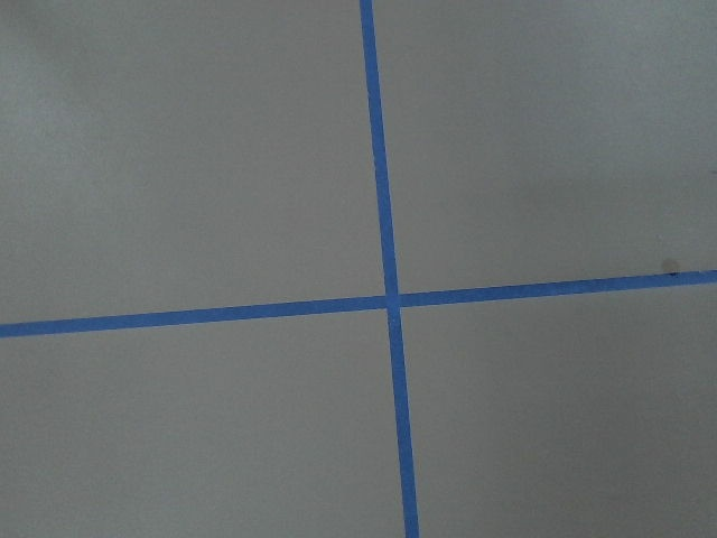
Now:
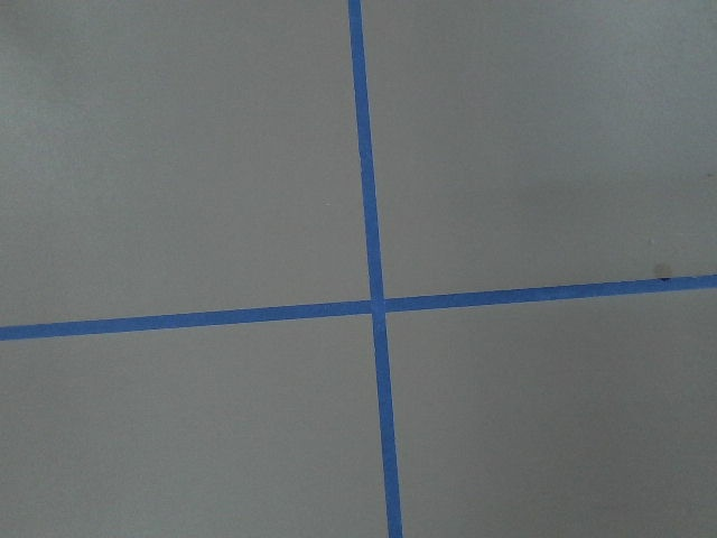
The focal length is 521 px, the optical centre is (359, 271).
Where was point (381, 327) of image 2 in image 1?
[396, 322]
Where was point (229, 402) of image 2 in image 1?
[246, 397]
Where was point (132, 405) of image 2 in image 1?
[150, 400]
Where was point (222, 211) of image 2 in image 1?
[238, 209]
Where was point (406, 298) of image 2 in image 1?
[419, 294]
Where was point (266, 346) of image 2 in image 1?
[282, 342]
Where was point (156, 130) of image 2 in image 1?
[173, 130]
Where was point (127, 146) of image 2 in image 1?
[144, 145]
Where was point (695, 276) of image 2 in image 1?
[702, 270]
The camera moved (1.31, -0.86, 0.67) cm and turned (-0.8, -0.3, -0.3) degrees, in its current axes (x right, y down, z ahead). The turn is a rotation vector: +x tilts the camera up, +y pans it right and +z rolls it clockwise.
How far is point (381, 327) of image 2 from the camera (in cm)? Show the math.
Match in image 1: (396, 322)
Lens distortion: small
Corrected for the turn = (396, 322) rotated by (0.8, 0.3, 0.3) degrees = (398, 315)
Shift in x = 398 − 381 = 17 px
Pixels from centre = 398 − 359 = 39 px
Depth = (focal length × move right − pixels from centre × move ahead) / shift = (521 × 1.31 − 39 × 0.67) / 17 = (682.51 − 26.13) / 17 = 656.38 / 17 = 38.6 cm
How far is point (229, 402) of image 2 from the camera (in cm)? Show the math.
Match in image 1: (246, 397)
Lens distortion: small
Corrected for the turn = (246, 397) rotated by (0.8, 0.3, 0.3) degrees = (249, 389)
Shift in x = 249 − 229 = 20 px
Pixels from centre = 249 − 359 = -110 px
Depth = (focal length × move right − pixels from centre × move ahead) / shift = (521 × 1.31 − (-110) × 0.67) / 20 = (682.51 − (-73.7)) / 20 = 756.21 / 20 = 37.8 cm
